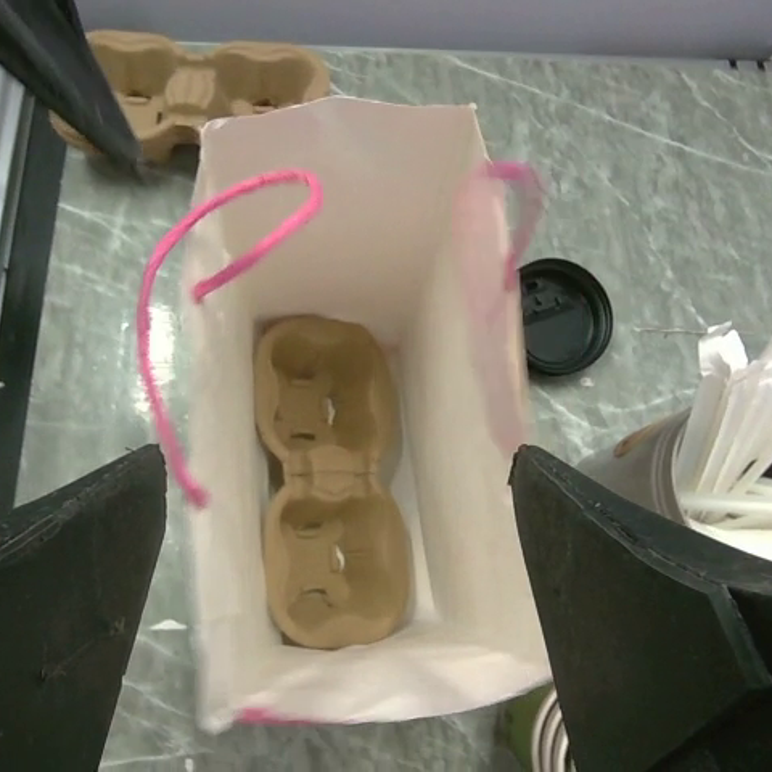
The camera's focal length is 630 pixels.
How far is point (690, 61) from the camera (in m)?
0.630
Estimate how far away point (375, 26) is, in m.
0.598
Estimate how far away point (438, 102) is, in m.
0.581
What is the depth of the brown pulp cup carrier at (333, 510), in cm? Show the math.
Physical size ≈ 21.6 cm
Endpoints: (323, 319), (341, 645)
Size in pixels = √((341 − 323)² + (645 − 319)²) = 326 px
Distance from the camera = focal length × physical size / size in pixels = 630 × 21.6 / 326 = 41.7 cm
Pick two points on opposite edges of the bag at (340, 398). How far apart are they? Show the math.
Physical size ≈ 22.2 cm
Endpoints: (334, 97), (348, 721)
Size in pixels = √((348 − 334)² + (721 − 97)²) = 624 px
